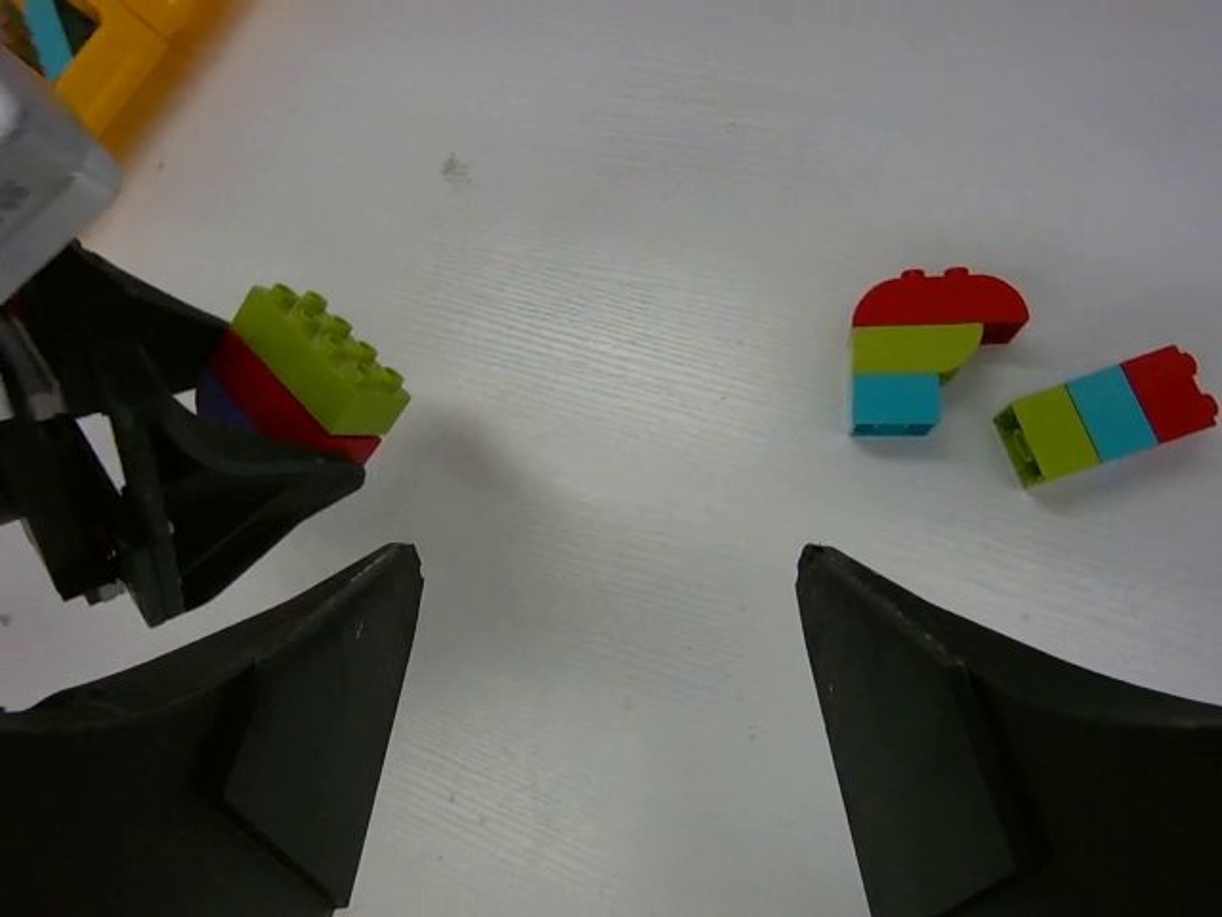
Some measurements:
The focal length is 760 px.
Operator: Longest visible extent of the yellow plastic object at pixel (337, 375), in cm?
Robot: 6.9
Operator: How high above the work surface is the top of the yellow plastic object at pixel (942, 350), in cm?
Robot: 3.1
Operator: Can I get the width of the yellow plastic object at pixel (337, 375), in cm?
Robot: 3.2
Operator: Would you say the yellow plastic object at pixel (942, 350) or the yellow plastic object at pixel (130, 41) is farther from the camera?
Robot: yellow plastic object at pixel (130, 41)
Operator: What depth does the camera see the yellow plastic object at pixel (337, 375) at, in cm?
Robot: 25.7
